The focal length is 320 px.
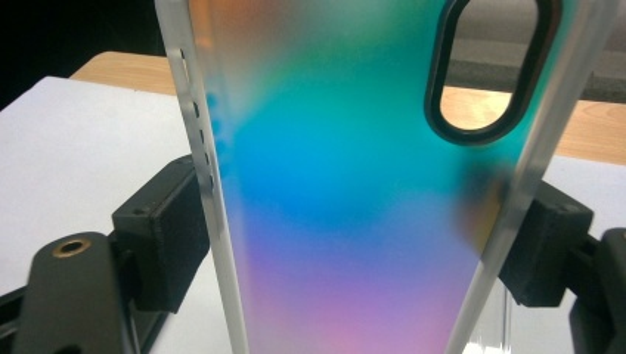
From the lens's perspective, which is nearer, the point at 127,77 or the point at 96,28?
the point at 127,77

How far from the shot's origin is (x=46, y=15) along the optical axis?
1.075 meters

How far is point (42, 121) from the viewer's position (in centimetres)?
45.1

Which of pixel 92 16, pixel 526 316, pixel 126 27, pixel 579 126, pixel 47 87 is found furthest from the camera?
pixel 126 27

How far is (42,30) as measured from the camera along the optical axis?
1.075m

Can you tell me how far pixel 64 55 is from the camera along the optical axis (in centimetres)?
114.4

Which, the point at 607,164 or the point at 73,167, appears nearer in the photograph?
the point at 607,164

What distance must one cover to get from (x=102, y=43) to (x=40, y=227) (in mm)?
1197

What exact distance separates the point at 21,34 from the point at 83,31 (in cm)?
18.5

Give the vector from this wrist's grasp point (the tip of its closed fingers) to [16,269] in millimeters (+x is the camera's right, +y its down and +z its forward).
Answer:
(-293, 83, 195)

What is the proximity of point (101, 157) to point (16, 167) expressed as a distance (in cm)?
11.8

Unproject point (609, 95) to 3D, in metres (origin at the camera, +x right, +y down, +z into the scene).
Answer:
(0.977, -0.269, 1.051)

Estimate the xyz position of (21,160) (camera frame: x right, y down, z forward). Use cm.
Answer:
(-37.1, -2.1, 40.7)

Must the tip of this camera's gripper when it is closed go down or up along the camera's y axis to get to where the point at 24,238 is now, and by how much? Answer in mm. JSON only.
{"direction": "down", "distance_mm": 57}

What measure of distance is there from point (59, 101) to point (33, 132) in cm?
6.4

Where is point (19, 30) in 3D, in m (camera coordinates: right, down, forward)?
(-0.944, -0.473, 1.032)

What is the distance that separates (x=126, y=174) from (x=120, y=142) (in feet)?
0.200

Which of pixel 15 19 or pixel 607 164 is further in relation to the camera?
pixel 15 19

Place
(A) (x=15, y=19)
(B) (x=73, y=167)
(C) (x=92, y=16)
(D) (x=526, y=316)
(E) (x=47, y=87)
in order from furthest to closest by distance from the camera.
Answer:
(C) (x=92, y=16) → (A) (x=15, y=19) → (E) (x=47, y=87) → (B) (x=73, y=167) → (D) (x=526, y=316)

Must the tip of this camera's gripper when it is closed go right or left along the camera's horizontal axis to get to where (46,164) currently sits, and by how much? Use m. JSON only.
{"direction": "left", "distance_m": 0.337}

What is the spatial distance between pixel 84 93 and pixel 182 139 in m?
0.227

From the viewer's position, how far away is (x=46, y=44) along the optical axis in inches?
43.06

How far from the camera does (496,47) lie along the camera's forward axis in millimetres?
1247

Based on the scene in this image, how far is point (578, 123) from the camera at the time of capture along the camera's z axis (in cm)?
32.2

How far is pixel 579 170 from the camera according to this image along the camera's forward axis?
26.8 cm

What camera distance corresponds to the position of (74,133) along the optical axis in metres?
0.421

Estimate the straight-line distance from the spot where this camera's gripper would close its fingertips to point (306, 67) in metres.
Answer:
0.061
